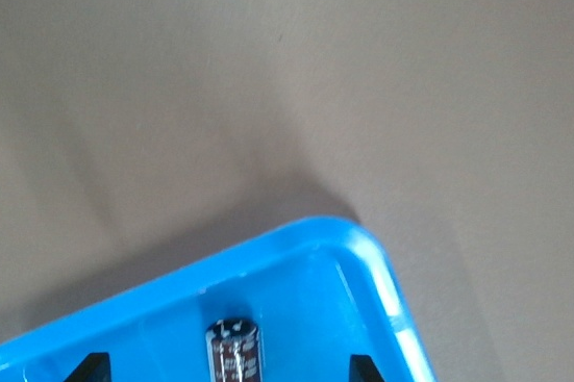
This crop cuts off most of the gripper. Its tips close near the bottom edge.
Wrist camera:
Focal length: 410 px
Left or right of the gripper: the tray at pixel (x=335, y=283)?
right
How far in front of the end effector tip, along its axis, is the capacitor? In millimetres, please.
53
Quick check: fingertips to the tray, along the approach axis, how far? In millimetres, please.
72
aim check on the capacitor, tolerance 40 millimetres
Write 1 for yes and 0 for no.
1
